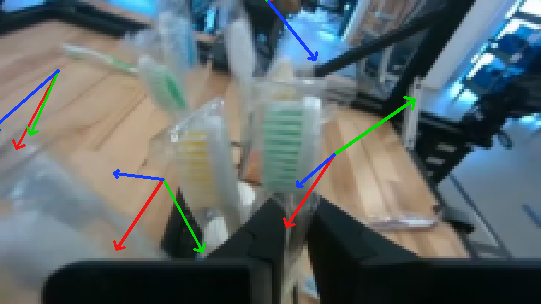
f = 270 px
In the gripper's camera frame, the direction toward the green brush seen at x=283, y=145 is up.
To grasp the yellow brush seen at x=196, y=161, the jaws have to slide left.
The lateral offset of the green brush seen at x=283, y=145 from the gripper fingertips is 0.7 centimetres to the left.
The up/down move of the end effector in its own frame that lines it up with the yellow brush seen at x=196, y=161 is 2.5 centimetres up.
